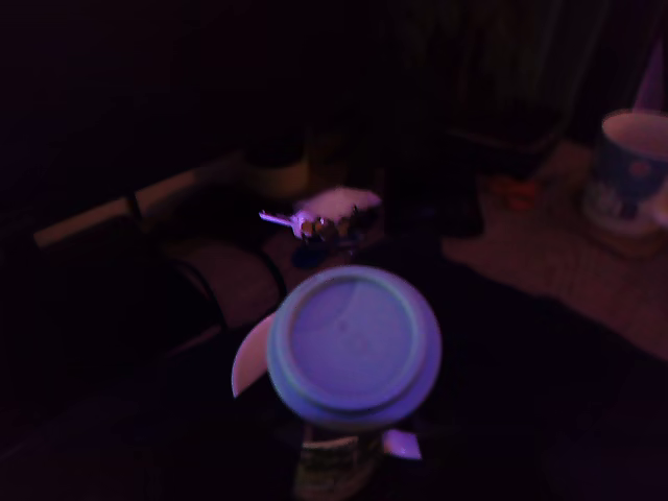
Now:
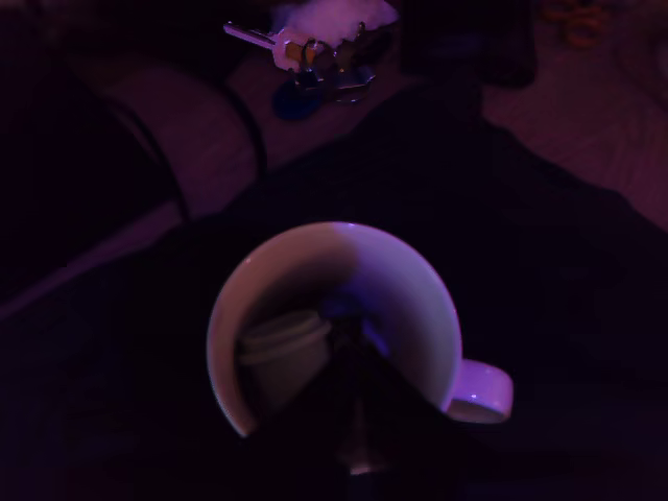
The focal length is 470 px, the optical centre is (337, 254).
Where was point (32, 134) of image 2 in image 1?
[127, 286]
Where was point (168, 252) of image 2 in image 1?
[212, 345]
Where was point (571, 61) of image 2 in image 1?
[513, 218]
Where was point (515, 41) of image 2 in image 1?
[463, 207]
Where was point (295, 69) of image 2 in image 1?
[307, 235]
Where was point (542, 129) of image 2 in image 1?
[494, 263]
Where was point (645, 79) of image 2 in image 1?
[574, 225]
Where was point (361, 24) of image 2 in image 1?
[354, 207]
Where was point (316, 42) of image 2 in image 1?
[322, 219]
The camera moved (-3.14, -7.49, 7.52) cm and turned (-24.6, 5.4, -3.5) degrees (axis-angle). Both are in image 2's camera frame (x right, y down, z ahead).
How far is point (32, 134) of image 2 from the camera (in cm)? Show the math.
Match in image 1: (127, 286)
Lens distortion: small
Without the rotation = (127, 286) rotated by (24.6, -5.4, 3.5) degrees = (57, 56)
Disparity in y = 56 − 134 = -78 px
Pixels from centre = 56 − 254 = -198 px
Depth = (focal length × move down − pixels from centre × move ahead) ÷ disparity = (470 × (-7.49) − (-198) × 7.52) ÷ (-78) = (-3520.3 − (-1488.96)) ÷ (-78) = -2031.34 ÷ (-78) = 26.0 cm
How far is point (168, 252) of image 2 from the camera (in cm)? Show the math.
Match in image 1: (212, 345)
Lens distortion: small
Without the rotation = (212, 345) rotated by (24.6, -5.4, 3.5) degrees = (161, 130)
Disparity in y = 130 − 252 = -122 px
Pixels from centre = 130 − 254 = -124 px
Depth = (focal length × move down − pixels from centre × move ahead) ÷ disparity = (470 × (-7.49) − (-124) × 7.52) ÷ (-122) = (-3520.3 − (-932.48)) ÷ (-122) = -2587.82 ÷ (-122) = 21.2 cm
